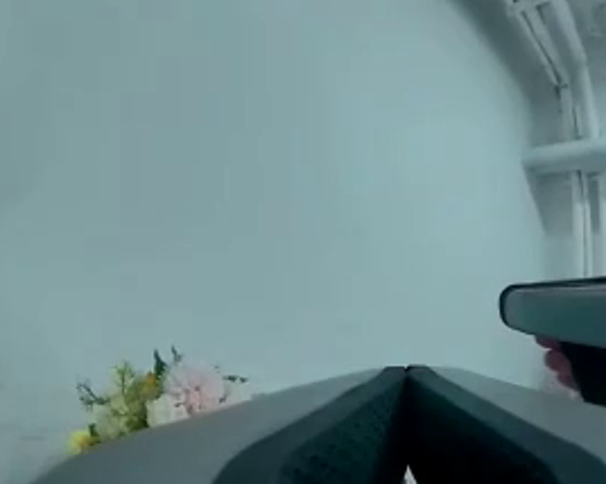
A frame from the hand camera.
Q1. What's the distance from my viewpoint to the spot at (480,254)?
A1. 145.4 centimetres

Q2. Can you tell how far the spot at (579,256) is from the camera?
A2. 184.7 centimetres

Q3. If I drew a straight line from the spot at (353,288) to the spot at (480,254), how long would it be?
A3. 81.7 centimetres

